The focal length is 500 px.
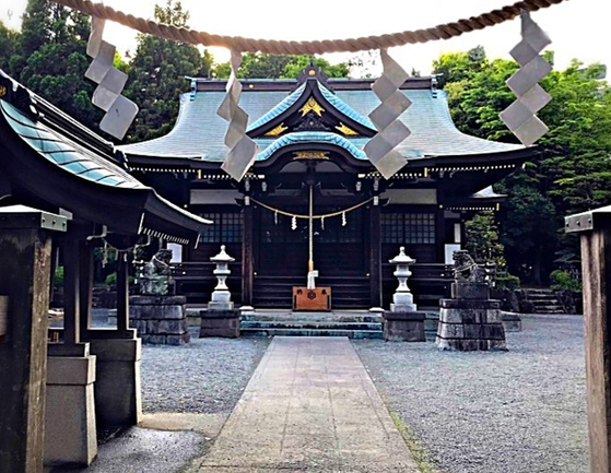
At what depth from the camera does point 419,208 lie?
46.6 feet

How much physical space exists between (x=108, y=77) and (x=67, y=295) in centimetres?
220

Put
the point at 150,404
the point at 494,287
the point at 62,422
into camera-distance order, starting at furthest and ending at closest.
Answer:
the point at 494,287 → the point at 150,404 → the point at 62,422

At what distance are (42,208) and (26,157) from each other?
0.32 m

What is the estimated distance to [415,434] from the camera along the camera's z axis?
4.56 m

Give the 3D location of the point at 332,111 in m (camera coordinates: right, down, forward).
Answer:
(0.74, -3.35, 13.59)

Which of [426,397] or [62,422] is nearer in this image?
[62,422]

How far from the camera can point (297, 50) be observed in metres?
1.89

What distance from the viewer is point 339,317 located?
1200cm

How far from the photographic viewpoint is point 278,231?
578 inches

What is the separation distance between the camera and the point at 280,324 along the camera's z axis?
11.6m

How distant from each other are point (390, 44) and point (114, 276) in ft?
56.1

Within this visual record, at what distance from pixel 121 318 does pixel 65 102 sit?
20185 millimetres

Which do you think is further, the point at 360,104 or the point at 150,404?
the point at 360,104

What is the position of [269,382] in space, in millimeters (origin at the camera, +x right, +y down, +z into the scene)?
(-470, 1913, 6586)

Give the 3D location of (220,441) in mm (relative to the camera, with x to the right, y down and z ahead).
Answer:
(-703, 1696, 4167)

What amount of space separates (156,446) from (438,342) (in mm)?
6836

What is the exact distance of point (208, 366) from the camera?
25.8ft

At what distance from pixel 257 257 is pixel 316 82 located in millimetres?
5076

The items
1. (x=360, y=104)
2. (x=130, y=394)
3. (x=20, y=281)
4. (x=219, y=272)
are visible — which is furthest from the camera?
(x=360, y=104)

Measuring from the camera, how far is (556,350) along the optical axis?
9545mm

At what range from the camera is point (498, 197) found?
1426 centimetres

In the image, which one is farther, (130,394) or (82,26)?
(82,26)
